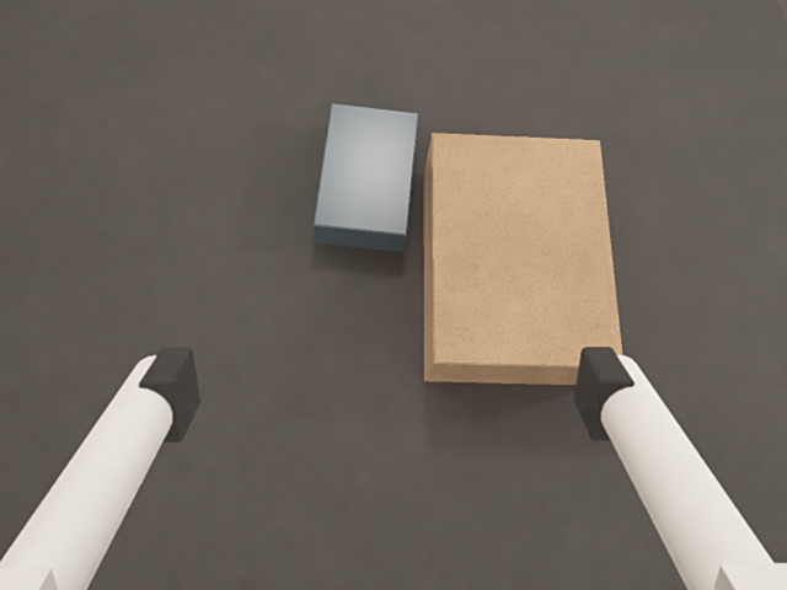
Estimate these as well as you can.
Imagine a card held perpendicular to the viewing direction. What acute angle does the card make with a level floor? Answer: 19 degrees
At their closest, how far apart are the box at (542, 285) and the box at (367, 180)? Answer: 0.3in
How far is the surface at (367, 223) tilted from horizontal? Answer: 1 degree
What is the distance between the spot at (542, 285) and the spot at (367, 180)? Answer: 4.3in
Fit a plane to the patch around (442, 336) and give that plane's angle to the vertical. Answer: 89 degrees
